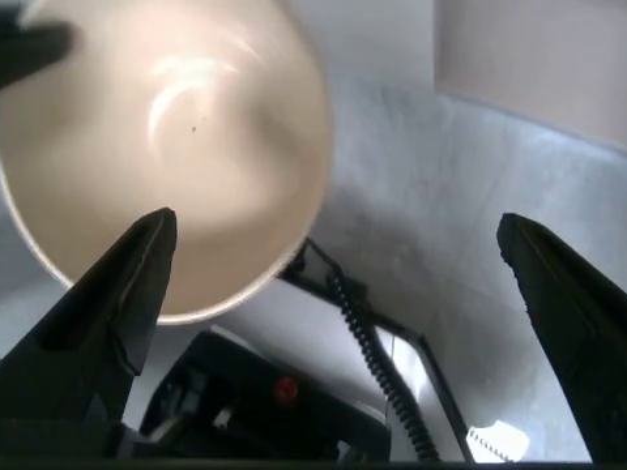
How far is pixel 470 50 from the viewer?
0.58 metres

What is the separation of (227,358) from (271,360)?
60mm

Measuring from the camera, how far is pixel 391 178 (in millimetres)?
717

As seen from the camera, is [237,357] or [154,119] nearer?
[154,119]

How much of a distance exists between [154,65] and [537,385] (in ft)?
2.23

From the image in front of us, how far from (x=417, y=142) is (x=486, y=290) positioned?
0.26 m

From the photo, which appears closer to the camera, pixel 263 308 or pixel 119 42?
pixel 119 42

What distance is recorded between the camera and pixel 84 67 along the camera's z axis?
209 mm

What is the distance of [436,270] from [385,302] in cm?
10.0

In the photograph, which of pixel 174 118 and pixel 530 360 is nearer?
pixel 174 118

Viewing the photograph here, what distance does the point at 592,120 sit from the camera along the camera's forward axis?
0.55m

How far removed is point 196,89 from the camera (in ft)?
0.77

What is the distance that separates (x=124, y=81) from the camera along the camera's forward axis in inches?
8.71

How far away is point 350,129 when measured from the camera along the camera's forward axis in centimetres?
73.3

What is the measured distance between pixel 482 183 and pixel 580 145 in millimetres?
144

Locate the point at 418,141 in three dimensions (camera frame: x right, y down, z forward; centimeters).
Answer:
(17.1, -15.3, 70.3)

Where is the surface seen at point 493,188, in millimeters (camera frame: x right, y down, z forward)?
(280, -72, 671)

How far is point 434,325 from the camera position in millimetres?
703

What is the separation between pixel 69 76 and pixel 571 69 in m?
0.57

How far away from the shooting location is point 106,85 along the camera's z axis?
0.22 metres

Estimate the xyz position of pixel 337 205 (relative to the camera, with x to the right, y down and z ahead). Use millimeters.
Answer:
(41, -51, 746)
